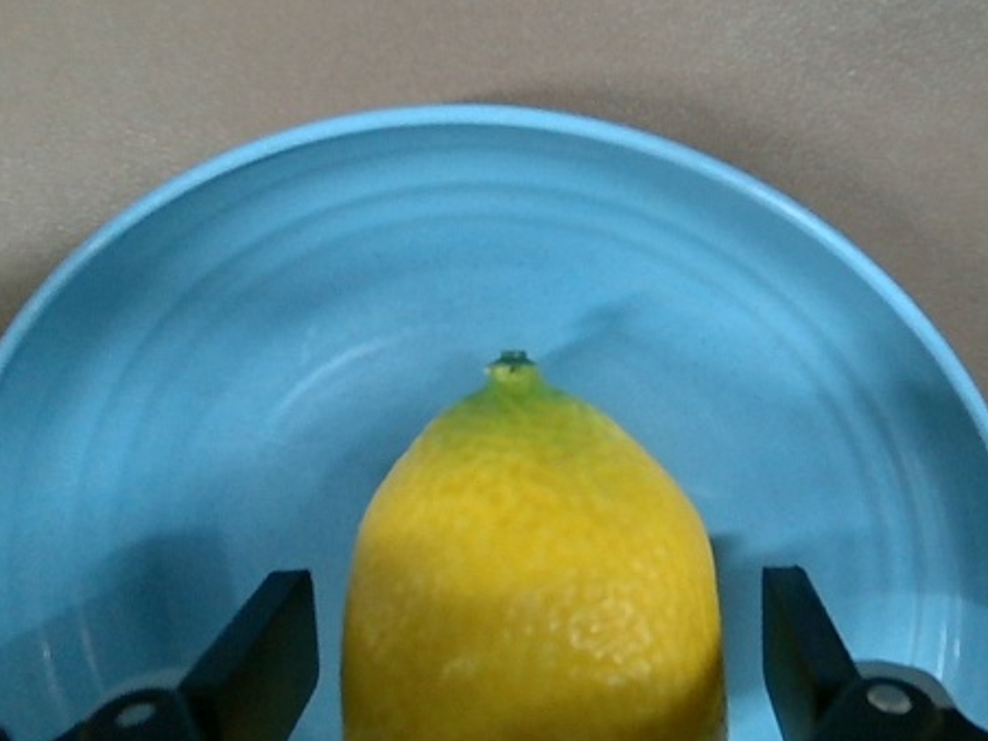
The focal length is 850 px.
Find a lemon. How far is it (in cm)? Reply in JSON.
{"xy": [538, 606], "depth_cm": 11.2}
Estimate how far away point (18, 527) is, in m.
0.153
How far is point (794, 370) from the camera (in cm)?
15.1
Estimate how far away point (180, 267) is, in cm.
14.7
